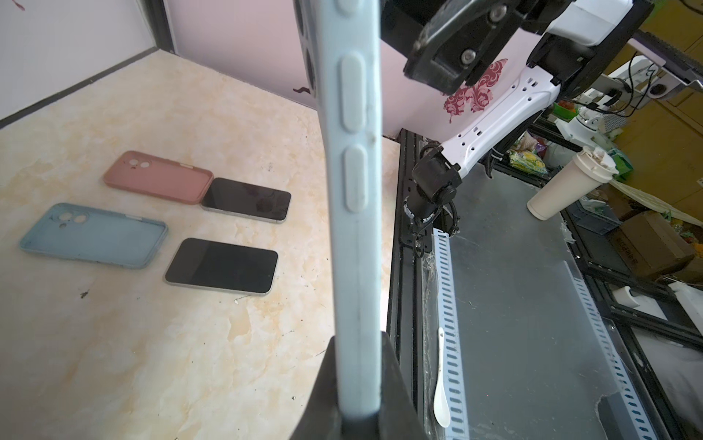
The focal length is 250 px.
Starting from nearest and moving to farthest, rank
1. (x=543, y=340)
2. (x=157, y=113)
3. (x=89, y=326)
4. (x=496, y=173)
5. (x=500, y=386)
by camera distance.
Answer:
(x=89, y=326) < (x=500, y=386) < (x=543, y=340) < (x=157, y=113) < (x=496, y=173)

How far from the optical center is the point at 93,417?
10.13 inches

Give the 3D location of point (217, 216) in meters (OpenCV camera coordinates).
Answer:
(-0.241, 0.012, 0.429)

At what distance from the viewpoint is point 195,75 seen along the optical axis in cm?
64.0

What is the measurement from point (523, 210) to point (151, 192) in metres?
0.879

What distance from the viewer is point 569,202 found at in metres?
0.649

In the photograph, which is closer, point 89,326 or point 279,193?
point 89,326

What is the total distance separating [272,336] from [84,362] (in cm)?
20.1

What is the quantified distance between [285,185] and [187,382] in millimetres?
330

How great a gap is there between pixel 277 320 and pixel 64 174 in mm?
410

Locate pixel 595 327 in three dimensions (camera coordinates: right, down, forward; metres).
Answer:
(0.518, 0.239, 0.529)

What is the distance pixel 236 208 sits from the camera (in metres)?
0.443

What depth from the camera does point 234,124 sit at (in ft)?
1.888

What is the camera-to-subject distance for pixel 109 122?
1.568ft

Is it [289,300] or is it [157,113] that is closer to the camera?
[289,300]

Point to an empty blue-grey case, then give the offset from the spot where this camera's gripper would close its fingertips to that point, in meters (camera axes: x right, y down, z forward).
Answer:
(95, 235), offset (-0.375, -0.014, 0.261)

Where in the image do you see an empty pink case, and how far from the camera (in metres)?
(157, 177), 0.437 metres

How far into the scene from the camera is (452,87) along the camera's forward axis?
0.484ft

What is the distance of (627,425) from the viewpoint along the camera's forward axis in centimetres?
42.0
